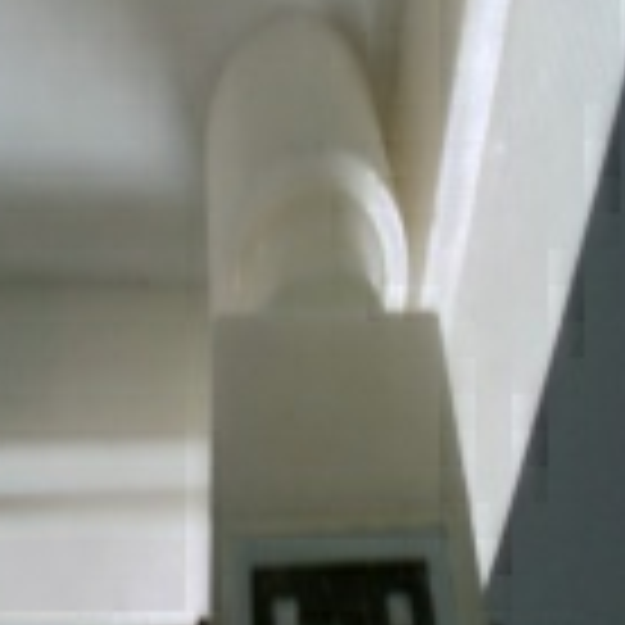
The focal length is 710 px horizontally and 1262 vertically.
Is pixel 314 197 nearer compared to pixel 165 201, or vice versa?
pixel 314 197

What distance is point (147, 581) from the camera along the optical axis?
0.472 ft

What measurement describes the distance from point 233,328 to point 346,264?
15 millimetres

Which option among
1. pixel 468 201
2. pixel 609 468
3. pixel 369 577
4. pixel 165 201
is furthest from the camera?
pixel 609 468

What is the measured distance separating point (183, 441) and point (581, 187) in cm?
7.3

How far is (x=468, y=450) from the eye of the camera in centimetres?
13.8

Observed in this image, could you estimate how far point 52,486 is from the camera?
12.9 centimetres

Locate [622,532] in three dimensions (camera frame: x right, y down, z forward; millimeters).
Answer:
(87, 35, 202)

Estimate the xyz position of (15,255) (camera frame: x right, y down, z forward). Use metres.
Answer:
(-0.057, -0.006, 0.138)

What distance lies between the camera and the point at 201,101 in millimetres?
131

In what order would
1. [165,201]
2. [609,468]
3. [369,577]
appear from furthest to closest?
[609,468] → [165,201] → [369,577]

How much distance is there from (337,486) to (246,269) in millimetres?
24

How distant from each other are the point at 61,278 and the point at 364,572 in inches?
3.46

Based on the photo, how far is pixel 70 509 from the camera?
13.3cm

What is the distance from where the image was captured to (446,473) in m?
0.080

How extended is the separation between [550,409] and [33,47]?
0.420ft

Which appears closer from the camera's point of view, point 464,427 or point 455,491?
point 455,491

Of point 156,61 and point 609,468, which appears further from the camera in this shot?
point 609,468

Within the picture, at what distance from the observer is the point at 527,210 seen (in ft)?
0.391

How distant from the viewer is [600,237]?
16.2 centimetres

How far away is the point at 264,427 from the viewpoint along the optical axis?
80 millimetres

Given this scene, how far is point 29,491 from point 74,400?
12mm

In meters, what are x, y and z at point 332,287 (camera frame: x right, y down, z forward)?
(0.003, -0.002, 0.089)
